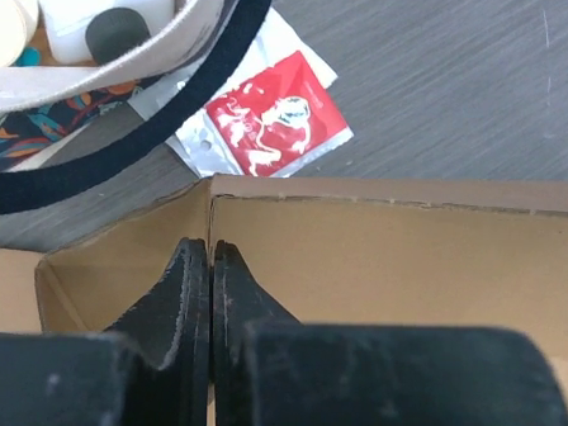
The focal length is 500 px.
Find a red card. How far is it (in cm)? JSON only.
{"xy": [279, 116], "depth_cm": 34.5}
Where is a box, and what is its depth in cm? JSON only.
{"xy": [424, 230], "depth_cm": 19.5}
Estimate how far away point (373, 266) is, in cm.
21.6
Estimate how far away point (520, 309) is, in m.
0.237
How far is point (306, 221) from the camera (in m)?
0.192
